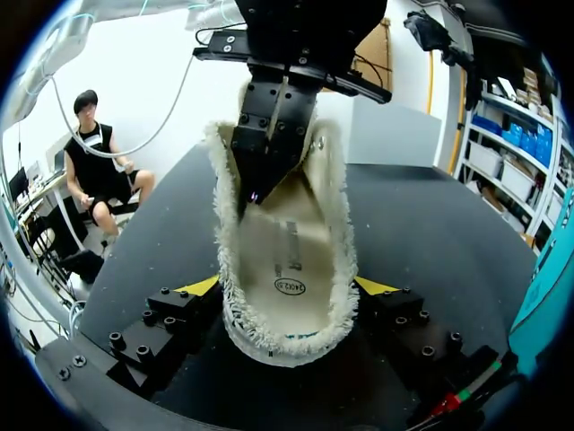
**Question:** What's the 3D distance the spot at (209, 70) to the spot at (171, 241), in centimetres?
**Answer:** 150.6 centimetres

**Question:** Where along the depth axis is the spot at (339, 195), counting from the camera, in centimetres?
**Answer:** 10.2 centimetres

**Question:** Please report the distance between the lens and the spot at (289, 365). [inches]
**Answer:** 2.4 inches

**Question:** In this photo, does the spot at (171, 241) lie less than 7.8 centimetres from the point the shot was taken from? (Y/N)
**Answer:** N

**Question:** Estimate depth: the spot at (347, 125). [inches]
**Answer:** 12.7 inches

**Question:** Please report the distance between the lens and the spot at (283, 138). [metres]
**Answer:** 0.109 metres

